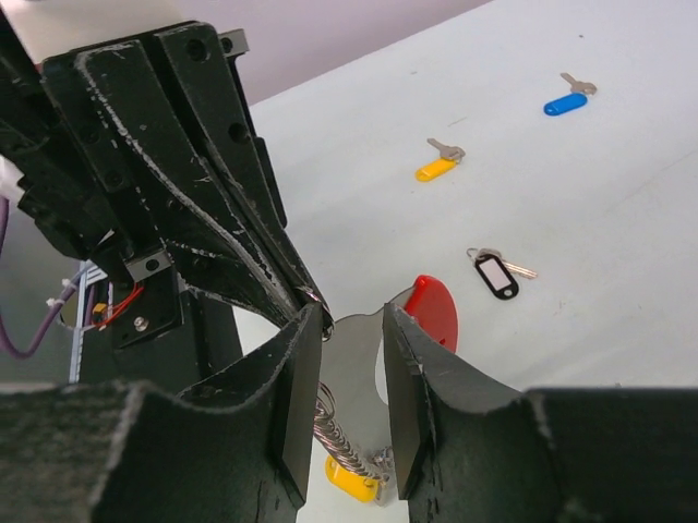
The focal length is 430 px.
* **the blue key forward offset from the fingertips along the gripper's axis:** 355 millimeters
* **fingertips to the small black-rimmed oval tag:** 247 millimeters
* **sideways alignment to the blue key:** 247 millimeters to the right
